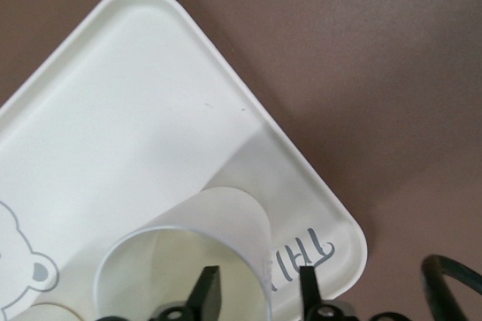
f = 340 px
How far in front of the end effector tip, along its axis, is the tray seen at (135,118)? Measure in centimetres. 5.8 centimetres
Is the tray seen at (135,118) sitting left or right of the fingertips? left
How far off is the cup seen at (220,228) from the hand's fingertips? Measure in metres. 0.040 metres
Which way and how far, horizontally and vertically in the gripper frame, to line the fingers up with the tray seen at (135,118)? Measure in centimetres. left: 7.8 centimetres; up: 7.9 centimetres
